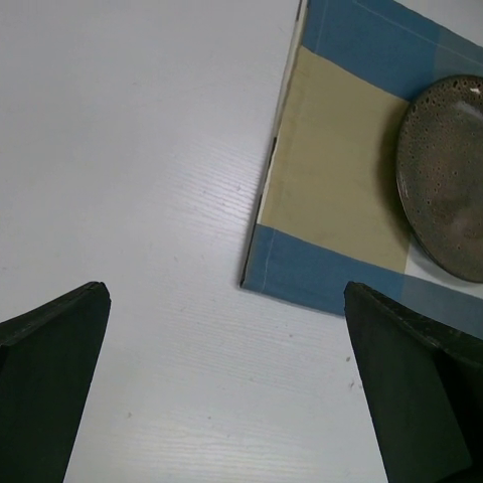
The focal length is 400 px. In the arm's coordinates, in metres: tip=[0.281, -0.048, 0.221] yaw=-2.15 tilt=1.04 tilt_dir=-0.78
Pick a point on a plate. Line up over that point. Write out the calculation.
Plate: pixel (474, 171)
Spot straight below the gripper: (160, 291)
Offset right in the picture ≈ 0.364 m
Offset up in the picture ≈ 0.138 m
Picture right, in the arm's axes = (cos(yaw), sin(yaw)) = (cos(-2.15), sin(-2.15)) = (-0.547, -0.837)
Picture up, in the arm's axes = (-sin(yaw), cos(yaw)) = (0.837, -0.547)
Move = offset right × picture right + offset up × picture up = 0.364 × (-0.547, -0.837) + 0.138 × (0.837, -0.547) = (-0.084, -0.380) m
Goal = tip + move = (0.281, -0.048) + (-0.084, -0.380) = (0.197, -0.428) m
Distance to move = √((-0.084)² + (-0.380)²) = 0.389 m
Lined up already (within 0.02 m)? 0.389 ≥ 0.02, so no
